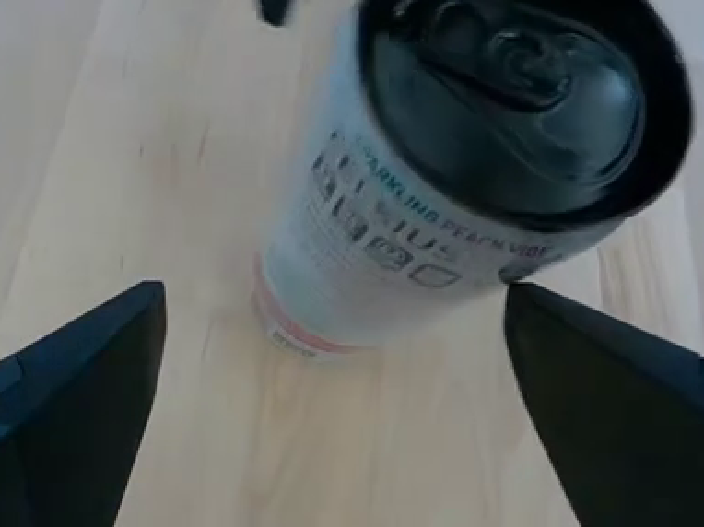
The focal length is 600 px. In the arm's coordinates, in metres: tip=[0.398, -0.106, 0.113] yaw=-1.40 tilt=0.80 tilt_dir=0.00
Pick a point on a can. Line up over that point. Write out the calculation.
Can: at (498, 137)
Where the gripper would land: (249, 393)
Offset right in the image ≈ 0.020 m
Offset up in the image ≈ 0.019 m
Image right, in the arm's axes = (cos(yaw), sin(yaw)) = (cos(-1.40), sin(-1.40)) = (0.170, -0.985)
Image up, in the arm's axes = (-sin(yaw), cos(yaw)) = (0.985, 0.170)
Move = offset right · image right + offset up · image up = 0.020 · (0.170, -0.985) + 0.019 · (0.985, 0.170) = (0.022, -0.016) m
Target = tip + move = (0.398, -0.106) + (0.022, -0.016) = (0.420, -0.122) m
Length of the move = √(0.022² + (-0.016)²) = 0.027 m
Lined up before the move (within 0.02 m)? 0.027 ≥ 0.02, so no
